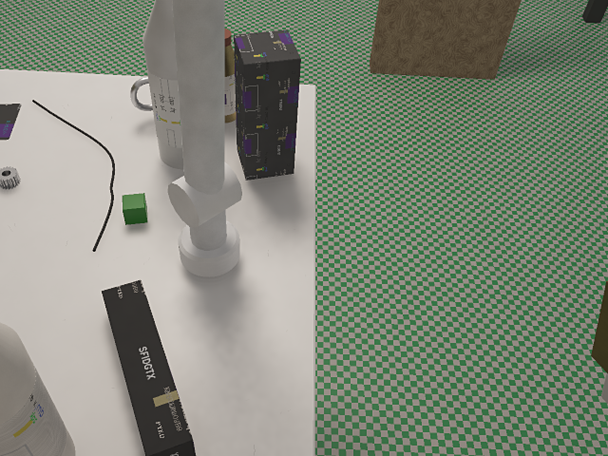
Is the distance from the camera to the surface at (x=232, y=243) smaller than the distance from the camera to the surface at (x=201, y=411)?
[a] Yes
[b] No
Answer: b
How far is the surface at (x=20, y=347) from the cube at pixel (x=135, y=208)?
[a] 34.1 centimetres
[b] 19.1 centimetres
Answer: a
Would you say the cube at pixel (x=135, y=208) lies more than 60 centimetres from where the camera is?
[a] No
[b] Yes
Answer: b
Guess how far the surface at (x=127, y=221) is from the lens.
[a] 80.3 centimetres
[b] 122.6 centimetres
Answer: a
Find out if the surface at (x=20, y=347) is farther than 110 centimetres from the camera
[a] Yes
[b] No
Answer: b
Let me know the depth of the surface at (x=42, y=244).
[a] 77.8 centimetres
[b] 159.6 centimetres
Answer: a
